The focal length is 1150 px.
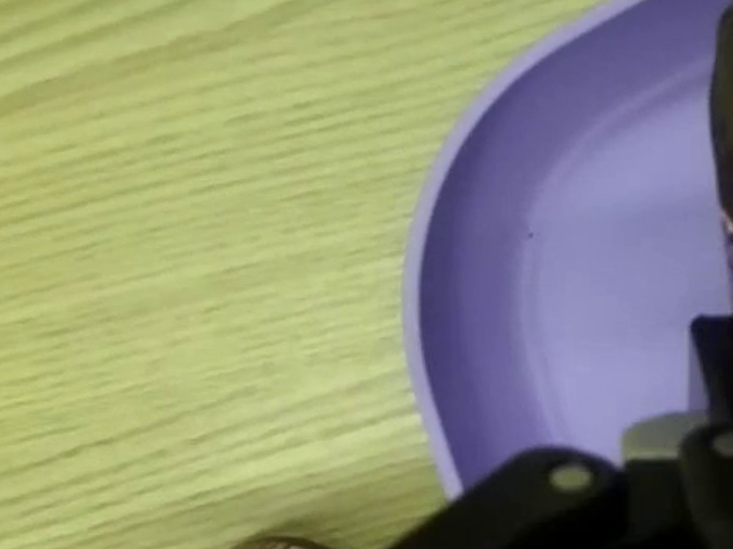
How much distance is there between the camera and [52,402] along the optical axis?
295 millimetres

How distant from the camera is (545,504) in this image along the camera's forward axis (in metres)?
0.115

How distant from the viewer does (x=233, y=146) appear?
0.269m

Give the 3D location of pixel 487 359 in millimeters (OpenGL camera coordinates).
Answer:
(25, -18, -239)

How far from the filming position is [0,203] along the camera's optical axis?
0.294 metres

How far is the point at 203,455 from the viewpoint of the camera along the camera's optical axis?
28.1 cm

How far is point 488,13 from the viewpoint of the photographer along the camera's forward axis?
243 millimetres

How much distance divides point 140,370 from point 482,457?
0.304ft

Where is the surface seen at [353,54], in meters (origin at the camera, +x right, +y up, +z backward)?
(-0.002, 0.048, -0.256)

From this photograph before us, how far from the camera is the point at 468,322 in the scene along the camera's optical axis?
0.236 m

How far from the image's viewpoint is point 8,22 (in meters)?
0.288

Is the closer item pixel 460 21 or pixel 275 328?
pixel 460 21

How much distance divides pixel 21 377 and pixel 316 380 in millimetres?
77

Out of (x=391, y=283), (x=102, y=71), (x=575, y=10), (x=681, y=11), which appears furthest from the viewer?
(x=102, y=71)

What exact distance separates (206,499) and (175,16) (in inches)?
4.41

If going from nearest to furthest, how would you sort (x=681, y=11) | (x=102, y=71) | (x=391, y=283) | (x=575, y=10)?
(x=681, y=11), (x=575, y=10), (x=391, y=283), (x=102, y=71)

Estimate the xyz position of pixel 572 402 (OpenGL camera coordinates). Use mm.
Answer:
(43, -27, -238)

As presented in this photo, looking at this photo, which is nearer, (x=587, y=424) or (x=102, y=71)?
(x=587, y=424)

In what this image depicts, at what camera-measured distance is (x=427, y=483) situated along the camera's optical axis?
260 mm

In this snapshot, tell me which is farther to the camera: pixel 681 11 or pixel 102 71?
pixel 102 71

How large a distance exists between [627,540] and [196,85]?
0.181m

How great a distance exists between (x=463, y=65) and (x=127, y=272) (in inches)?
3.73

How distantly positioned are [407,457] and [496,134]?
8.1 cm
